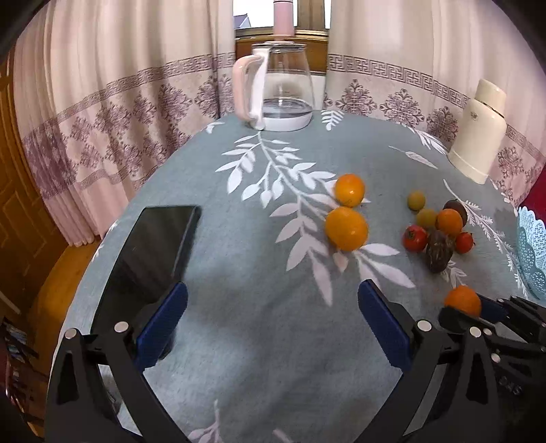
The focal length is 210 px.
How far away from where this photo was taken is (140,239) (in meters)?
0.19

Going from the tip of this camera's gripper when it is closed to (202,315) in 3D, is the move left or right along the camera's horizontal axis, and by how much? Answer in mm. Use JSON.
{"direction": "left", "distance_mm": 52}

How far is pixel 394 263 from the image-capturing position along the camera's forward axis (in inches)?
7.03

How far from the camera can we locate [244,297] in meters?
0.16

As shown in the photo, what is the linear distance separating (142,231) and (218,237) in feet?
0.28

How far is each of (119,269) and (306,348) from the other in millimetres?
177

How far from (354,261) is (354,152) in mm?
225

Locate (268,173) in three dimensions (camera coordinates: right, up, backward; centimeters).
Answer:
(-0.3, 6.7, -27.8)

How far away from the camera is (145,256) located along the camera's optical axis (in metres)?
0.17

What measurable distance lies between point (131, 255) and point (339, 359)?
0.20 metres

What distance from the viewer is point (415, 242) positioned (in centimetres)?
17.6

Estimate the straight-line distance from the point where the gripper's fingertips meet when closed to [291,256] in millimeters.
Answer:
60

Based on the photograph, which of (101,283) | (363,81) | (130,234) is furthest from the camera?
(363,81)

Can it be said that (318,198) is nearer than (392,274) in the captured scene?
No

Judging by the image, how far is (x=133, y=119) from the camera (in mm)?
551

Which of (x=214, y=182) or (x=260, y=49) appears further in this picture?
(x=260, y=49)

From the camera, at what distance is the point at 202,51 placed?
0.41m

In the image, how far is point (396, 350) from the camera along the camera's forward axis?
2.39 inches

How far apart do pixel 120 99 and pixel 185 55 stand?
27.1 centimetres

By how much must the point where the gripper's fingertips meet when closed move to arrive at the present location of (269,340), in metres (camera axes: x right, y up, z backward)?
(-0.001, -0.049, -0.003)

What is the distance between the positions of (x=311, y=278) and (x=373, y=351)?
0.267 feet

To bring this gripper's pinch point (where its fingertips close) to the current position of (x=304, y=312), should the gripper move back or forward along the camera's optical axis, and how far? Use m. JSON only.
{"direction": "forward", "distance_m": 0.019}

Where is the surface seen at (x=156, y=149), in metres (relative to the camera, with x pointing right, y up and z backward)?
(-0.393, 0.256, -0.615)

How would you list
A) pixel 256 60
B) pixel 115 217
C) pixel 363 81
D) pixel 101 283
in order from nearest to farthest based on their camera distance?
pixel 101 283 < pixel 256 60 < pixel 363 81 < pixel 115 217

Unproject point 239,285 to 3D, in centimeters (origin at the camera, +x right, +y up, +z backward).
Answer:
(-2.6, -5.1, -16.6)

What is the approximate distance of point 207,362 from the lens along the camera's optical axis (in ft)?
0.39

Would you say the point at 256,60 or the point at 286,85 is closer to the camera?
the point at 256,60
